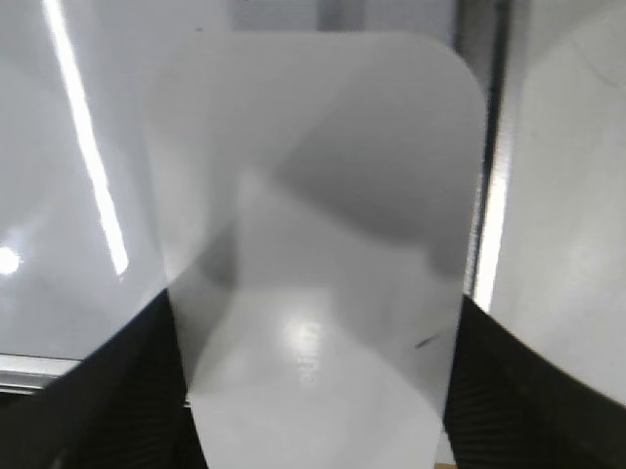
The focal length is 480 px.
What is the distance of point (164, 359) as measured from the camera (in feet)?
0.312

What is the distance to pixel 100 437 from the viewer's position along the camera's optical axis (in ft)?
0.222

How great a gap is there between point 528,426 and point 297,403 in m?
0.057

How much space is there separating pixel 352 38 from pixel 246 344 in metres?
0.066

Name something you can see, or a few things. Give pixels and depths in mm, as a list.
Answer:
- eraser (318, 245): 95 mm

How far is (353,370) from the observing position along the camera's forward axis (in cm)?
10.7

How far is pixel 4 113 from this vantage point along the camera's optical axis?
155 mm

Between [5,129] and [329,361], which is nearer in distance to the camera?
[329,361]

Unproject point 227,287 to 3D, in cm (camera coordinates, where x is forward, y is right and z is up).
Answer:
(10.0, -1.8, -1.5)

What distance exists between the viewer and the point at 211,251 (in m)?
0.098

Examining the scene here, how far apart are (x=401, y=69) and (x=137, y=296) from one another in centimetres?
14.9

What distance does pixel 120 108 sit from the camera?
15.0cm

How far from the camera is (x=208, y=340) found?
0.106 metres

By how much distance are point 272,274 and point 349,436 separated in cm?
4.8

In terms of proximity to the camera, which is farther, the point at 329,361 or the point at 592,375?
the point at 592,375

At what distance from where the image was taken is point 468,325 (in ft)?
0.314

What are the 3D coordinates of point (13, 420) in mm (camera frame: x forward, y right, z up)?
(67, -42, -29)

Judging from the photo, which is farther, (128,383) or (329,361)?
(329,361)
